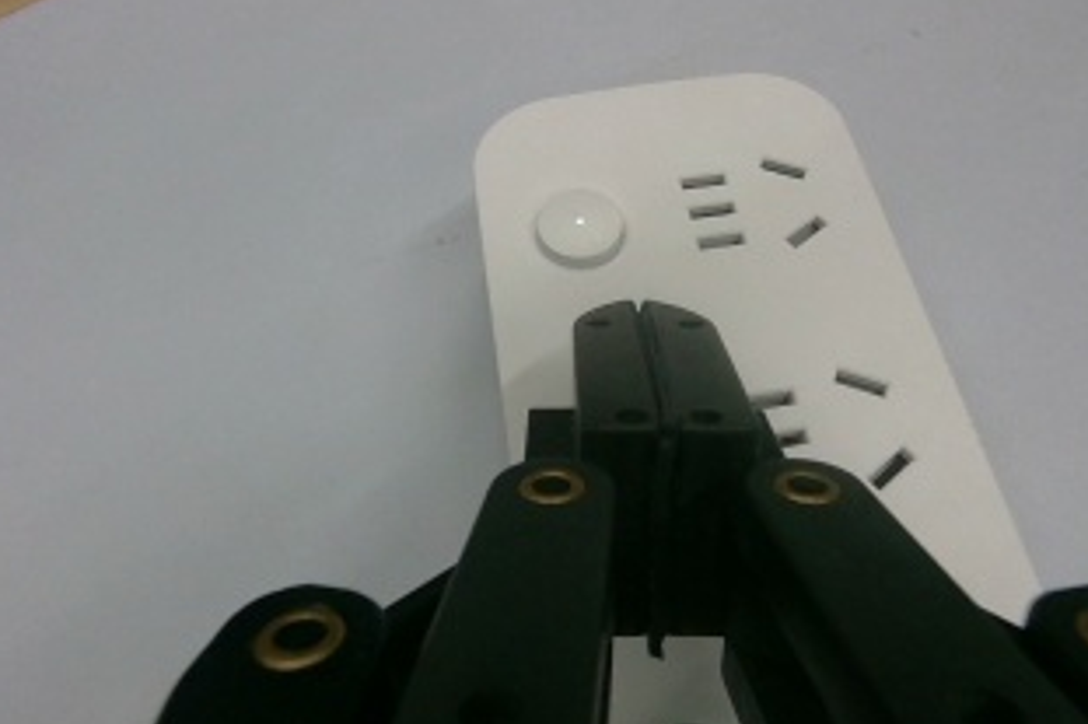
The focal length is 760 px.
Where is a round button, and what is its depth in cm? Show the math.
Pixel: (578, 229)
Edge pixels: (537, 227), (624, 227)
Size in pixels = 624 - 537 = 87 px
Real size: about 1.5 cm
Depth = focal length * real size / size in pixels = 760 * 1.5 / 87 = 13.1 cm
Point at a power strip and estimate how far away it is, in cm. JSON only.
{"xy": [872, 285], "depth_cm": 12.3}
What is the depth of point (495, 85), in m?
0.187
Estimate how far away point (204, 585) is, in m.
0.133
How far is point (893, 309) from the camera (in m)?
0.121
